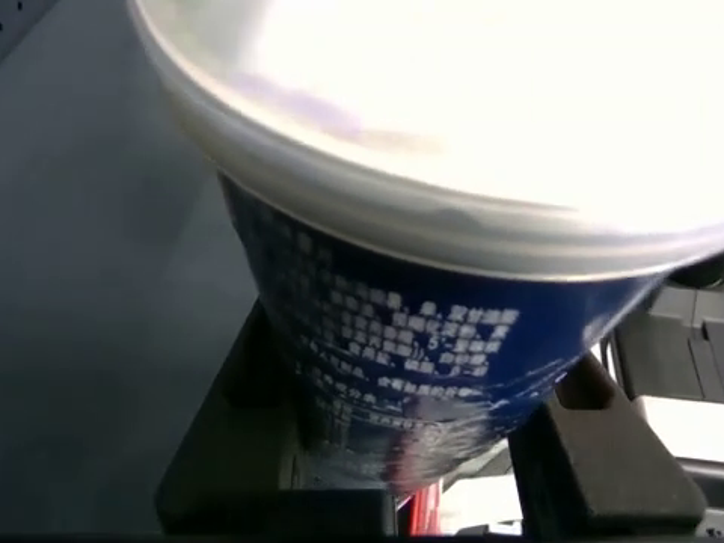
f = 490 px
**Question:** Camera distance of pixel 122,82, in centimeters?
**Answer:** 31.7

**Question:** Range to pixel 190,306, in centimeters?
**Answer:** 23.6

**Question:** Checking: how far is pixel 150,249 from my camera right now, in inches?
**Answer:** 9.8

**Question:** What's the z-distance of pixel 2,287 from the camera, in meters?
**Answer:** 0.228

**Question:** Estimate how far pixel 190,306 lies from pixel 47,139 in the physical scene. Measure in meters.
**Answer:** 0.142

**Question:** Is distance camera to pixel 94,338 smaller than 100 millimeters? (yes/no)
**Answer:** no

